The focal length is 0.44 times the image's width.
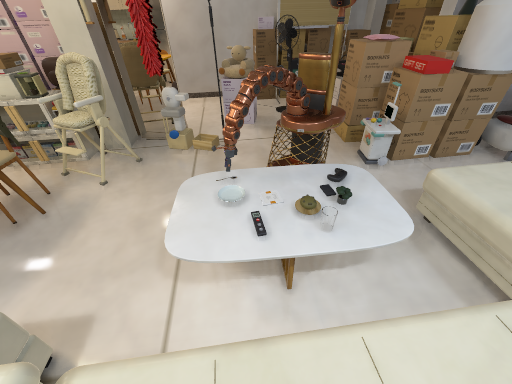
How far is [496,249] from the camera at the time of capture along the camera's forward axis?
1233mm

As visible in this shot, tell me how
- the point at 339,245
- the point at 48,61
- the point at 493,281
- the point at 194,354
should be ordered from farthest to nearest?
the point at 48,61
the point at 493,281
the point at 339,245
the point at 194,354

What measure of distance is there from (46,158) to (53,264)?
5.449 ft

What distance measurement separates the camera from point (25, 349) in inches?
37.84

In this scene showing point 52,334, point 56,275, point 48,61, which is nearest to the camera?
point 52,334

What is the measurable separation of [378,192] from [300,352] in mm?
997

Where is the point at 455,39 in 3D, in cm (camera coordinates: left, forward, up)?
(-195.9, 229.7, 149.8)

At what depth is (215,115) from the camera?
3841 millimetres

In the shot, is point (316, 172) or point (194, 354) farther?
point (316, 172)

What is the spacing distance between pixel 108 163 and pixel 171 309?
2.041 metres

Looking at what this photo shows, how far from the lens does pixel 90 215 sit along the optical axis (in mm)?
1927

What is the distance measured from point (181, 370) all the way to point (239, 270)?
2.535 ft

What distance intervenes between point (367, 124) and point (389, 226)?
1555mm

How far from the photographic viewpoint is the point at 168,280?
4.682 feet

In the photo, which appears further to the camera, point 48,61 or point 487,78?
point 48,61

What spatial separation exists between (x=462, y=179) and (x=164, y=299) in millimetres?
1955

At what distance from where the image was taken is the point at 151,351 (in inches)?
44.21

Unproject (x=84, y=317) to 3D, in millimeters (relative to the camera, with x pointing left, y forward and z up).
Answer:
(924, 1261, -676)

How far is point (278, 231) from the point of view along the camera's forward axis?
3.756ft

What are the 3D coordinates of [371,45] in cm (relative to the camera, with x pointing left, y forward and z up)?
(-113.8, 230.5, 144.4)

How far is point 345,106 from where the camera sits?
2.841m

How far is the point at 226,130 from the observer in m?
1.297

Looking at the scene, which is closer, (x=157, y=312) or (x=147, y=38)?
(x=157, y=312)
